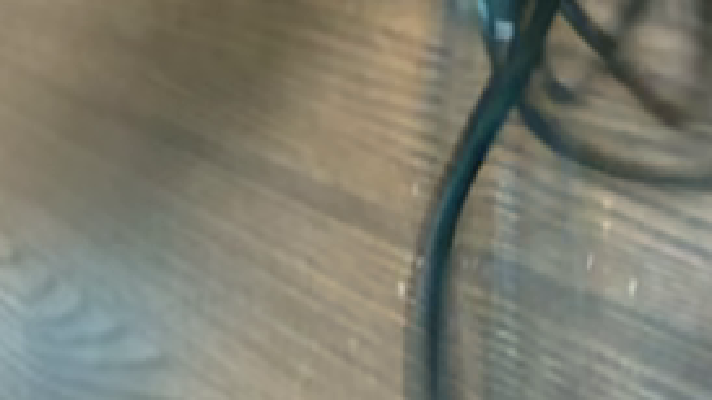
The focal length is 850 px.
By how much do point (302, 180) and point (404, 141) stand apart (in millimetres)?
45

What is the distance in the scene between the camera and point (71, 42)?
1.283ft

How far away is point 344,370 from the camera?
0.276m

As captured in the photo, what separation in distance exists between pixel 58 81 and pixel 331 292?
0.653ft

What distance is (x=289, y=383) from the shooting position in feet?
0.959

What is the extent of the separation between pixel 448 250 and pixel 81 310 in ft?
0.668

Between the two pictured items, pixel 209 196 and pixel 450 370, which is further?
pixel 209 196

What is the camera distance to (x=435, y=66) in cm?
25.5

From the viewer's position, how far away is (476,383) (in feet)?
0.799

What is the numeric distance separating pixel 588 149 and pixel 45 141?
0.916 ft

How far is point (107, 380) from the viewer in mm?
367

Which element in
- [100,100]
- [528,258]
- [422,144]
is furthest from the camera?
[100,100]

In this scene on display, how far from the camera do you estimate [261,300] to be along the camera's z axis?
303 millimetres

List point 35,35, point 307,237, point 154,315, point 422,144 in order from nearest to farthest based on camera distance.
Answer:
point 422,144, point 307,237, point 154,315, point 35,35

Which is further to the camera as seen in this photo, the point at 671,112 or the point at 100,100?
the point at 100,100

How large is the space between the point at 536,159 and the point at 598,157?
0.69 inches

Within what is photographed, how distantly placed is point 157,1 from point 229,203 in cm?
9.7

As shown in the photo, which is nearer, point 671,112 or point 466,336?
point 671,112

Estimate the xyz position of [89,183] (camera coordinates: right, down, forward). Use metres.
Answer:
(-0.121, -0.008, 0.377)

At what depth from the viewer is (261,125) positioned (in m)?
0.305

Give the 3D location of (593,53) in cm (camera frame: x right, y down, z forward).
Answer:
(6.1, -3.8, 22.3)

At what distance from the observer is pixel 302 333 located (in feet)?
0.948

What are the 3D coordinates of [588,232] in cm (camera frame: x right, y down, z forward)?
(6.0, 0.8, 22.3)
